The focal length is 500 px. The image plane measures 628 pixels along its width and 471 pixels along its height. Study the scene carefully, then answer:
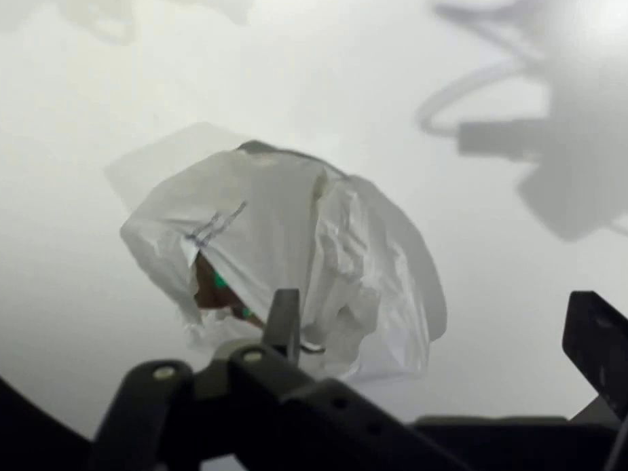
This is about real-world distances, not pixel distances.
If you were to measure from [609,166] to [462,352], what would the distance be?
0.997 ft

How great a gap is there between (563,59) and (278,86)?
0.923ft

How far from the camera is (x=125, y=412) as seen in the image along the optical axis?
97 mm

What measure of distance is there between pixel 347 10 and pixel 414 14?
0.06m

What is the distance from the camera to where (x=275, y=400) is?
9.7cm

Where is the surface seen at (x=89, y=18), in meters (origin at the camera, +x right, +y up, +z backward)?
(-0.224, 0.218, -0.515)

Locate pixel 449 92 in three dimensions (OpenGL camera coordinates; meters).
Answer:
(0.137, 0.144, -0.497)

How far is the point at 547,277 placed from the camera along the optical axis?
0.59 metres

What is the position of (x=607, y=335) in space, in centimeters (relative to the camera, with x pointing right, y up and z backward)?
(7.9, -2.7, -13.1)

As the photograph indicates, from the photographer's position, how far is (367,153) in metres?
0.55

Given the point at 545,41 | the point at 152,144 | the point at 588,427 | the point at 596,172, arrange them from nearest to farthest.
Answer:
the point at 588,427 < the point at 545,41 < the point at 596,172 < the point at 152,144

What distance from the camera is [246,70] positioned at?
51.8 centimetres

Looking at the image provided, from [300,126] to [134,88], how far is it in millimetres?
183

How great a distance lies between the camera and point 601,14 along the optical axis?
440 mm

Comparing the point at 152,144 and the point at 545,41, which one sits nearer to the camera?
the point at 545,41

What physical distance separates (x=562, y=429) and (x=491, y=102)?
1.503 ft

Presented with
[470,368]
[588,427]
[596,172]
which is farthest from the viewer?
[470,368]

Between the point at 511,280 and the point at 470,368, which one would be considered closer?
the point at 511,280

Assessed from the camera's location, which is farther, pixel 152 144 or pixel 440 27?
pixel 152 144

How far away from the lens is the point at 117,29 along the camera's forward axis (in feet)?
1.69

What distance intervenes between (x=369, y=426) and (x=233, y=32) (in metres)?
0.48

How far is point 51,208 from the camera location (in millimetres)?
645

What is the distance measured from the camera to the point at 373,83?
1.655 feet
